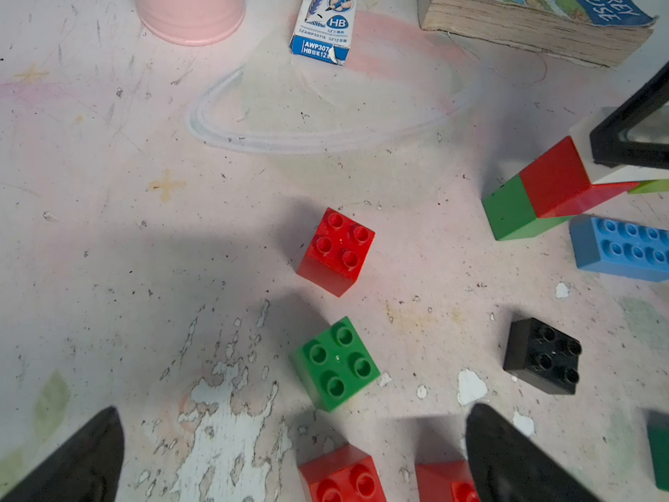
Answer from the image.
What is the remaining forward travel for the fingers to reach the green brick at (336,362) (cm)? ~6.3 centimeters
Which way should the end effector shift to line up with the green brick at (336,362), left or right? right
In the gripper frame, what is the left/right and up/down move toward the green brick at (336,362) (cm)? right 2.1 centimeters, down 5.5 centimeters
